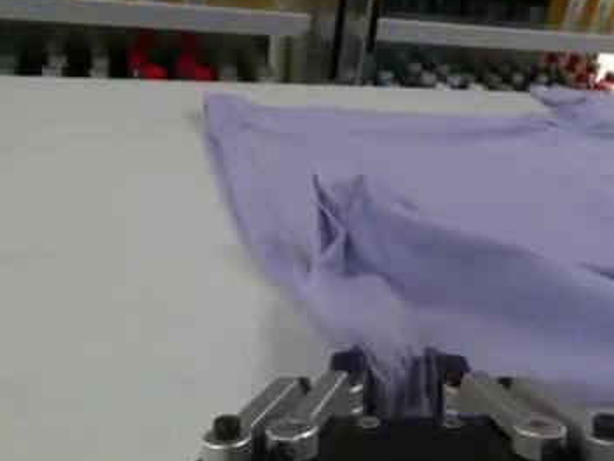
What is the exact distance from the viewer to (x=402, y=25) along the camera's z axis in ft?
3.347

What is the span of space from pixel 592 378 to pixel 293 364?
133 millimetres

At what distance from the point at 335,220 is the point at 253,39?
100.0 cm

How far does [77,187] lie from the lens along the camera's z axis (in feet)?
1.044

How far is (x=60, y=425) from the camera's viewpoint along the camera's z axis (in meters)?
0.200

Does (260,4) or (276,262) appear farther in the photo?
(260,4)

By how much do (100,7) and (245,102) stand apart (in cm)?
55.9

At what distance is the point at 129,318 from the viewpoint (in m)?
0.243

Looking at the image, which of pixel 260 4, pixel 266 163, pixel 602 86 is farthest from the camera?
pixel 602 86

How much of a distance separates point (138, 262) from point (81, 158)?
4.06 inches

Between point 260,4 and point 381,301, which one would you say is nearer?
point 381,301

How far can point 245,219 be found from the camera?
12.17 inches

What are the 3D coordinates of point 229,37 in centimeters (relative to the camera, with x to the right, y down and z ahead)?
(-15.4, -38.8, 117.6)

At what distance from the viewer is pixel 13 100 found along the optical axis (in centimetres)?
39.1

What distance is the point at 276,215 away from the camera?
317 mm

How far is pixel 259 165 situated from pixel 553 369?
207 millimetres

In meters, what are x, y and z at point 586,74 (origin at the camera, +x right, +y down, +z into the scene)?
(0.683, -0.380, 1.337)

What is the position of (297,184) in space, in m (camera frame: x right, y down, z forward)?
(-0.005, -0.028, 0.349)

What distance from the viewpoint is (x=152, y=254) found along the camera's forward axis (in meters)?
0.279

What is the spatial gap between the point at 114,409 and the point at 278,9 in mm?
871

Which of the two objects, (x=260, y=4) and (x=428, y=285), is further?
(x=260, y=4)

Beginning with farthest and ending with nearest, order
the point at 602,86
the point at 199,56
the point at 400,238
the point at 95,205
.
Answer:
the point at 602,86
the point at 199,56
the point at 95,205
the point at 400,238

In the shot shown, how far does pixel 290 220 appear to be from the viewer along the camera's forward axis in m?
0.314
